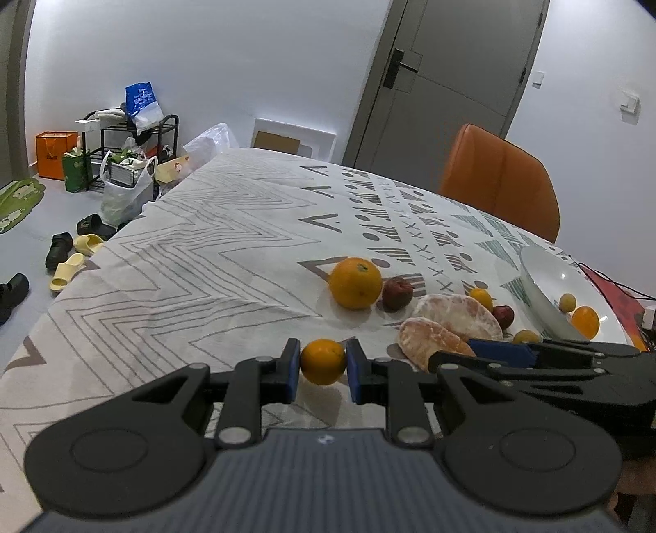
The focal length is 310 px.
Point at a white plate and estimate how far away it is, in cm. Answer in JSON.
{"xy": [550, 283], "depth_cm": 34.9}
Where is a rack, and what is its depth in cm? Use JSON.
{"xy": [176, 135], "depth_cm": 151.2}
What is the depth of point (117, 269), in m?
0.18
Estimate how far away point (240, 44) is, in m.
1.25
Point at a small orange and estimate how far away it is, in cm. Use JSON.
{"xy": [323, 361], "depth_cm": 12.8}
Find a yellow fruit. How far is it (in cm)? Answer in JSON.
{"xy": [567, 302], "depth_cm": 30.0}
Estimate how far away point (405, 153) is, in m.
1.60
